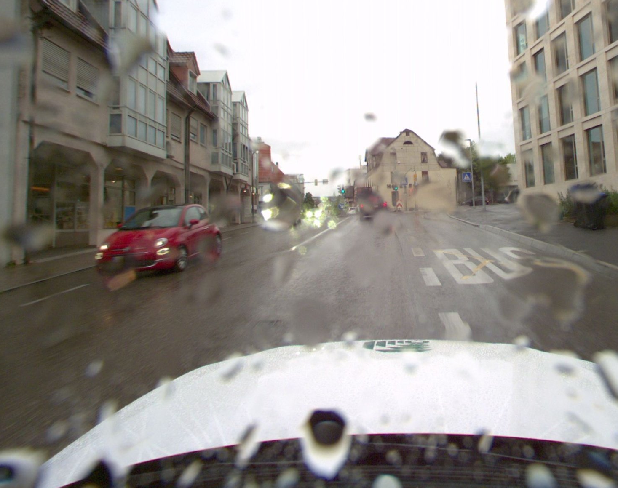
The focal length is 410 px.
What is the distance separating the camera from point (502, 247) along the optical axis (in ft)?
31.9

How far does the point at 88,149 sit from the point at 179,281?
790 cm

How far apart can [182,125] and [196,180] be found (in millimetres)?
5886

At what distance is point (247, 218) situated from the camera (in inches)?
1388

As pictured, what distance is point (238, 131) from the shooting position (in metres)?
29.5

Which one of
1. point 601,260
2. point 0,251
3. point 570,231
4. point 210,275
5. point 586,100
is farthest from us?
point 586,100

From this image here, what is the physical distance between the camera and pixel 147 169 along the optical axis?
18.8 meters

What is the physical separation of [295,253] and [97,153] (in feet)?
29.0

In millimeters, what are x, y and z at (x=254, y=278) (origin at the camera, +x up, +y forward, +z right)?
(-582, 8033, -918)

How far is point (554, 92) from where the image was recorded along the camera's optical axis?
26.4 meters

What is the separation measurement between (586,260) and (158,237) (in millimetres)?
8874

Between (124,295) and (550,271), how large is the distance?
8.53 meters

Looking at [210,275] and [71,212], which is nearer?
[210,275]

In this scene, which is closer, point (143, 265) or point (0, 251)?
point (143, 265)

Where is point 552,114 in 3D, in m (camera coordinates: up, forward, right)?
(9.51, 26.96, 18.24)

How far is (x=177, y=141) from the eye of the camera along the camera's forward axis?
70.0 feet

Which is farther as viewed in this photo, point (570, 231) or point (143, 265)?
point (570, 231)

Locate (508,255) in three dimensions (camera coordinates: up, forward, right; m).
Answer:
(-0.29, 8.53, 4.43)

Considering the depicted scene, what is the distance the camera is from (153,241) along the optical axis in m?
9.72

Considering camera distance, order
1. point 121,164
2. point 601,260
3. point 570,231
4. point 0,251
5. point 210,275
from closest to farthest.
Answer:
point 601,260 < point 210,275 < point 570,231 < point 0,251 < point 121,164

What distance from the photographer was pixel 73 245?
59.6 feet

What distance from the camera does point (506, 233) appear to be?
12.2 m

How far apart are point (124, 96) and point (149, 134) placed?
6.66 feet
